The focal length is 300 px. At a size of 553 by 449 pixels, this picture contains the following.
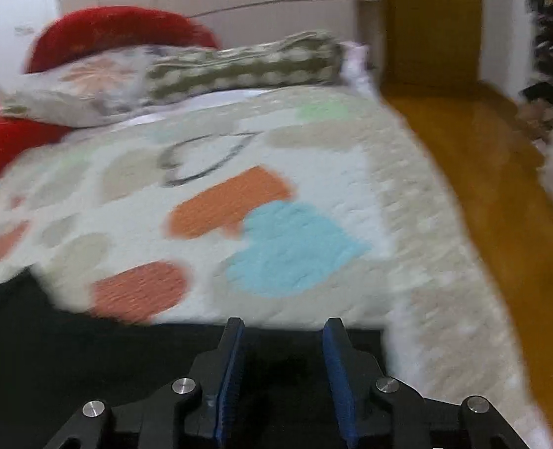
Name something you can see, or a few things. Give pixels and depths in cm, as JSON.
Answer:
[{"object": "wooden floor", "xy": [498, 195], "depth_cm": 110.5}]

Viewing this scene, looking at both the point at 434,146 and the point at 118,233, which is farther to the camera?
the point at 434,146

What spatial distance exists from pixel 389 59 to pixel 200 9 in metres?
1.608

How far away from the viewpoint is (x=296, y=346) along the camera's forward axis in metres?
0.139

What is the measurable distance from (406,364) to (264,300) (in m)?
0.097

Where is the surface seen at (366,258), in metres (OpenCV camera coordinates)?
(0.062, 0.023, 0.203)

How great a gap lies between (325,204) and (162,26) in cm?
83.4

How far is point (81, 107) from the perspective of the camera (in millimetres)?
554

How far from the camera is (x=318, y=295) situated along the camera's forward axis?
18.8 centimetres

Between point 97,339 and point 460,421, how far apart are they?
192 mm

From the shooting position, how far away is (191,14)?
5.368 feet

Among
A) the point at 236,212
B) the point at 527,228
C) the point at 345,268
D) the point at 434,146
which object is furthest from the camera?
the point at 434,146

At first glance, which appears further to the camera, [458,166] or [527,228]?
[458,166]

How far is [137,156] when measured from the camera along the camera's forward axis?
394mm

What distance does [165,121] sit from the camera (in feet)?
1.661

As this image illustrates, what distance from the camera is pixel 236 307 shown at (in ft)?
0.620

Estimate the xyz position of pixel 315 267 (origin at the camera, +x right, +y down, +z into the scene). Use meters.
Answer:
(0.026, 0.029, 0.204)

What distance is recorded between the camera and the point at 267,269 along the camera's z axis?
20.8cm
